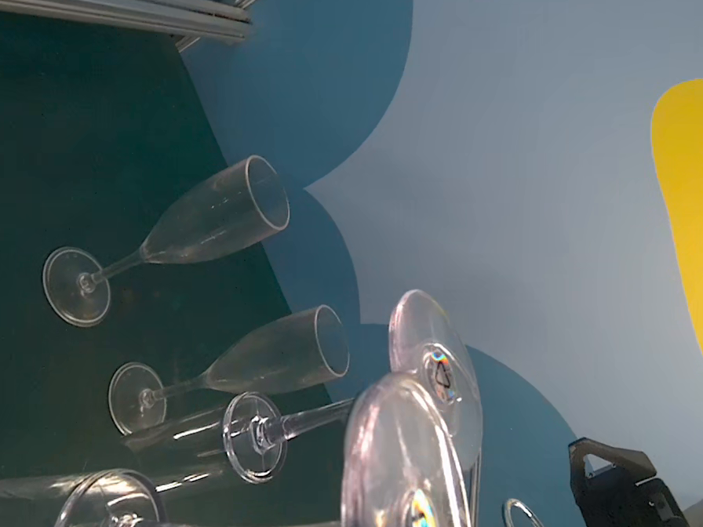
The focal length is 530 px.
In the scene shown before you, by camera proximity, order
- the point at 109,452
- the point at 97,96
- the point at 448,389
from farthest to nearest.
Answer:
the point at 97,96, the point at 109,452, the point at 448,389

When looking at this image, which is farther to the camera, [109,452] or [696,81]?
[696,81]

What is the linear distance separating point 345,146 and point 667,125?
38.9 cm

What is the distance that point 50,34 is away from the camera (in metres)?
0.513

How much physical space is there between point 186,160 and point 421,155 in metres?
0.315

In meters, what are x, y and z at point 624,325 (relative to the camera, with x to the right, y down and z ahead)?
(0.359, 0.081, 0.735)

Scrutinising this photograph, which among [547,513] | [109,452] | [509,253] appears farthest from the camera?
[547,513]

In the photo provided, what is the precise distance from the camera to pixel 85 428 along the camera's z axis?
0.411 meters

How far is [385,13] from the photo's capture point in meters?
0.702

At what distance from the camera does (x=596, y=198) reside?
27.60 inches

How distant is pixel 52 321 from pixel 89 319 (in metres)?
0.036

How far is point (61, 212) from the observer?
18.03 inches

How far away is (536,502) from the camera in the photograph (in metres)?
0.846

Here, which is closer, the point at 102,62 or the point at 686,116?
the point at 102,62

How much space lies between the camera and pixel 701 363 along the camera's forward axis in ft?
2.376

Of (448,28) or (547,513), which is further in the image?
(547,513)

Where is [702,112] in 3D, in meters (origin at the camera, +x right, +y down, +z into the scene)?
(0.392, -0.155, 0.649)

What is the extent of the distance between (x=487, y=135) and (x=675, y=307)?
0.316m

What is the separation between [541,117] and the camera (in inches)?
27.21

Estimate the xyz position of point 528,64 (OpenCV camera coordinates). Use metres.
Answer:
(0.209, -0.220, 0.679)

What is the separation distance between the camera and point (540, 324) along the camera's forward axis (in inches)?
30.09

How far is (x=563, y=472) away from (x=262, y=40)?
0.743m

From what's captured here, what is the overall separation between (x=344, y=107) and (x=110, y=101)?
0.314 m
